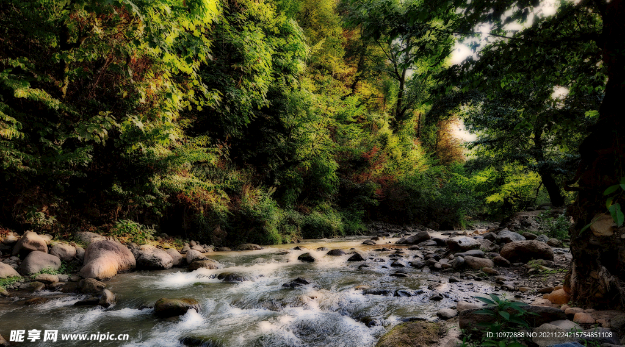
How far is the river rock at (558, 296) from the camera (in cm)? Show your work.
Opposite edges: (547, 297), (570, 297)
True size ~ 26.4 cm
Size in the image = 570 - 547 = 23 px
Focal length ~ 290 px
Distance = focal length * true size / size in the image = 290 * 26.4 / 23 = 332.9 cm
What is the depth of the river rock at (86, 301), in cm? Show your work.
Opposite edges: (73, 303), (98, 303)
True size ~ 38.0 cm
Size in the image = 98 - 73 = 25 px
Distance = focal length * true size / size in the image = 290 * 38.0 / 25 = 440.8 cm
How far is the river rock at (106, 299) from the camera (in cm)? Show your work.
Opposite edges: (110, 291), (104, 307)
True size ~ 26.5 cm
Size in the image = sqrt((110 - 104)**2 + (307 - 291)**2) = 17 px
Distance = focal length * true size / size in the image = 290 * 26.5 / 17 = 452.1 cm
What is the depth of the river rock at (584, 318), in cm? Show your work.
Opposite edges: (572, 320), (595, 320)
True size ~ 20.1 cm
Size in the image = 595 - 572 = 23 px
Distance = focal length * true size / size in the image = 290 * 20.1 / 23 = 253.4 cm
